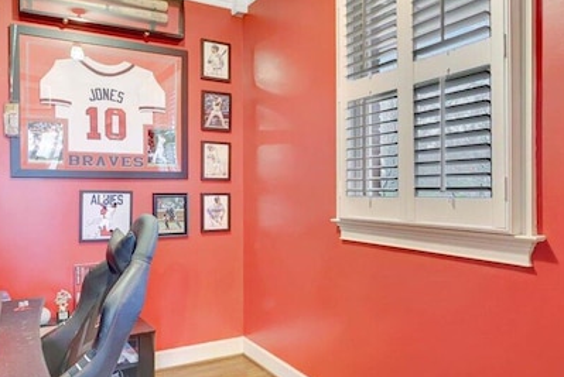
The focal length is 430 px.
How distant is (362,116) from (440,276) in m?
0.80

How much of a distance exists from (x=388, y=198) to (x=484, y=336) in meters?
0.64

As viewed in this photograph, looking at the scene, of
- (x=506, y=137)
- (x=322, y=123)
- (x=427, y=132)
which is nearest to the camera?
(x=506, y=137)

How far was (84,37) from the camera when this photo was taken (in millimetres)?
2563

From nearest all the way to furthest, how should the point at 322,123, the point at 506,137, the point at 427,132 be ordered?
1. the point at 506,137
2. the point at 427,132
3. the point at 322,123

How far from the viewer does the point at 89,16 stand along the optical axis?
99.7 inches

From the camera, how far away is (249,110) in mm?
3098

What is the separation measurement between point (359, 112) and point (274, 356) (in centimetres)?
169

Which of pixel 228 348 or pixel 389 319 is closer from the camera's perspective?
pixel 389 319

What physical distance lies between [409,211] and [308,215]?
30.2 inches

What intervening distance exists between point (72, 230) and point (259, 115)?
145cm

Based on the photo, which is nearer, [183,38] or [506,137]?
[506,137]

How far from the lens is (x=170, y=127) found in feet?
9.47

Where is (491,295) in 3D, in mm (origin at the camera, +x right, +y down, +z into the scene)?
(743, 381, 1634)

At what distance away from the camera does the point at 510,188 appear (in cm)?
151

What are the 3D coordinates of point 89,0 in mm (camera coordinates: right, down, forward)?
(-1213, -1186, 2526)

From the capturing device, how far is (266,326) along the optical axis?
116 inches

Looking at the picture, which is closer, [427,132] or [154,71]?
[427,132]

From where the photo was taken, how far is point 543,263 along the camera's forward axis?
4.86 feet

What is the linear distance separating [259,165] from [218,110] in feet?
1.70

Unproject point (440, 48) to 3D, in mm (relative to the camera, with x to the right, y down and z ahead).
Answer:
(621, -559, 1729)

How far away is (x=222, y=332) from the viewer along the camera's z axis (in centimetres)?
315

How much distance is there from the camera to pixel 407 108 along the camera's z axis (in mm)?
1850
